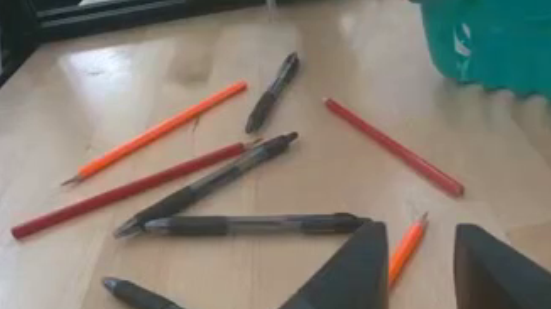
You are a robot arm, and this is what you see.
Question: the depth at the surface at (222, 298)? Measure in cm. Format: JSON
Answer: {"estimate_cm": 29.6}

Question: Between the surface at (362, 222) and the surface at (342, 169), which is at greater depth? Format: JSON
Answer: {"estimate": "surface at (342, 169)"}

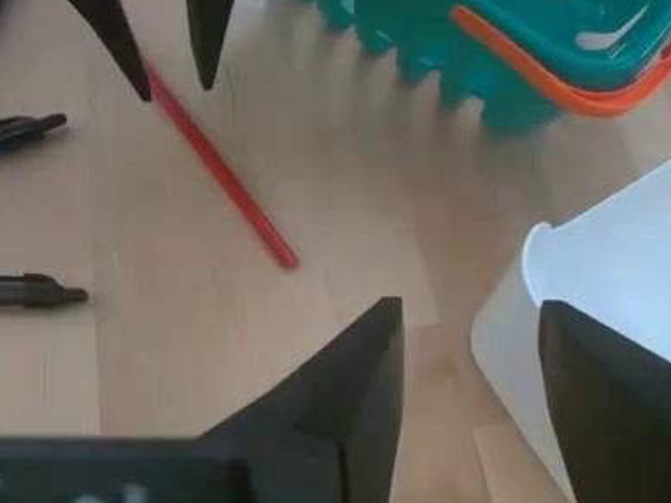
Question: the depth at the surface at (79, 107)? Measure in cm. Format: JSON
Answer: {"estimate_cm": 28.0}

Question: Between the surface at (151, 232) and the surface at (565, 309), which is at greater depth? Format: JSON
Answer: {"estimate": "surface at (151, 232)"}

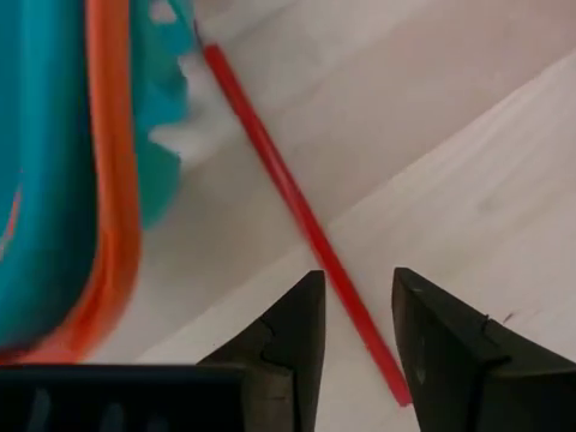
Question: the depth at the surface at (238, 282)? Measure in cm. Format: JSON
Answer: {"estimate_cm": 15.8}

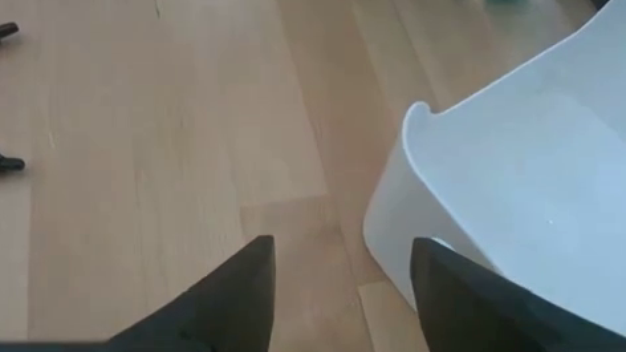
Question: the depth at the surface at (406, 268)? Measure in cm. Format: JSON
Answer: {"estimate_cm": 18.4}

